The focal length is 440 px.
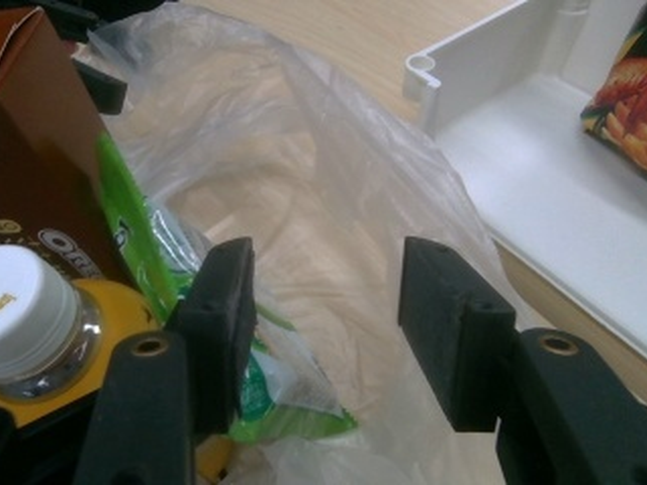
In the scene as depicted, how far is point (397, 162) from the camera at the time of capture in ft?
0.694

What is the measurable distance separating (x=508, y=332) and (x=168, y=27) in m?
0.263

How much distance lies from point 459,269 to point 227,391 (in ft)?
0.159

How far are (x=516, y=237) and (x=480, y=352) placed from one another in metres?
0.256

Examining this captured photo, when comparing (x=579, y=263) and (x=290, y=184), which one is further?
(x=290, y=184)

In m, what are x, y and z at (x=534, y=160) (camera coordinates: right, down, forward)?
(0.160, -0.062, 0.348)

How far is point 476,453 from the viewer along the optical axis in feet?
0.731

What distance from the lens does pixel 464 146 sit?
1.177ft

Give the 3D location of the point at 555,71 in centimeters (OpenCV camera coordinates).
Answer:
(20.3, -15.0, 40.1)

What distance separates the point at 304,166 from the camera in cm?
34.0

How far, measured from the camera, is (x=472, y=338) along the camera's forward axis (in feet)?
0.241

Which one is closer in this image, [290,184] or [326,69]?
[326,69]

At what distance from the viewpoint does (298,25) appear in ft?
1.583

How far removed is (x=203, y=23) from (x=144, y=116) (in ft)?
0.261

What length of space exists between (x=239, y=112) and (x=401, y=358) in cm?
18.9

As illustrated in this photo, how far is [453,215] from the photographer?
20.2 cm

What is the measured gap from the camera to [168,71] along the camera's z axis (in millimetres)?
271

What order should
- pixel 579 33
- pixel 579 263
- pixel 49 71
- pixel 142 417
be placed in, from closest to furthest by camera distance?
1. pixel 142 417
2. pixel 49 71
3. pixel 579 263
4. pixel 579 33

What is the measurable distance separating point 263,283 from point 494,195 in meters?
0.179

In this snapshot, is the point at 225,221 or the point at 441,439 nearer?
the point at 441,439

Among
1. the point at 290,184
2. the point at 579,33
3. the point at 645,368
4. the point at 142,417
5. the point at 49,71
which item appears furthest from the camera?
the point at 579,33

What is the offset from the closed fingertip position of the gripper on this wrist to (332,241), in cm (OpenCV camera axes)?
(0.6, -0.7, 19.5)

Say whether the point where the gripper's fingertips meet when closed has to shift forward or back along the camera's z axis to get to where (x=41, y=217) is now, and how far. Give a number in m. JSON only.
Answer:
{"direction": "forward", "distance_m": 0.039}

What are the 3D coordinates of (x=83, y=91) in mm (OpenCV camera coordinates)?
(-91, -57, 159)

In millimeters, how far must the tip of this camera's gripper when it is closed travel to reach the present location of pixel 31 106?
102

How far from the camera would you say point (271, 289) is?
28.5 cm

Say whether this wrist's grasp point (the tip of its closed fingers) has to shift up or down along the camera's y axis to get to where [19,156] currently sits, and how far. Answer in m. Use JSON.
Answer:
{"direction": "up", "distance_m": 0.033}
